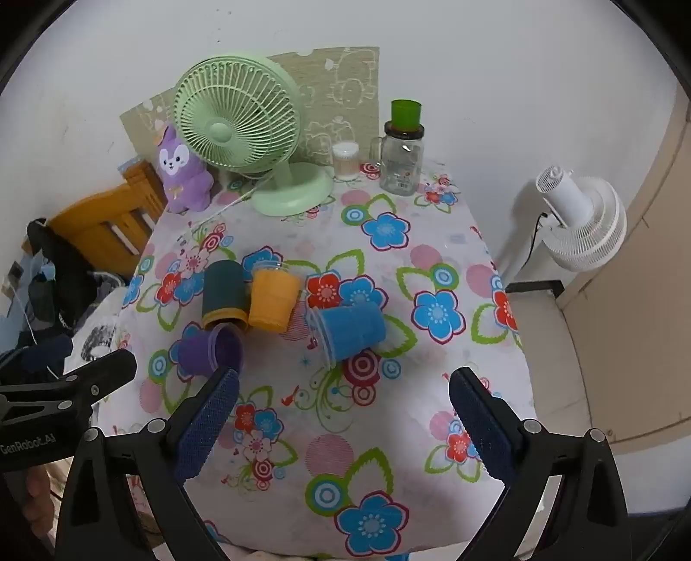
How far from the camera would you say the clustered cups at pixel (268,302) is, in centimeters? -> 32.7 centimeters from the camera.
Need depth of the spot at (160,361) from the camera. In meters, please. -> Roughly 0.347 meters.
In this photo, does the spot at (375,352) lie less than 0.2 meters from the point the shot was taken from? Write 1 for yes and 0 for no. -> 0
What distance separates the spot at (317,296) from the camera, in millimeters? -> The spot at (317,296) sits about 390 millimeters away.
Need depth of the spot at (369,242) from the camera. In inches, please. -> 17.2 inches.
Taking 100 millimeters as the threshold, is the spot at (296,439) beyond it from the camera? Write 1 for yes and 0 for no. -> 1
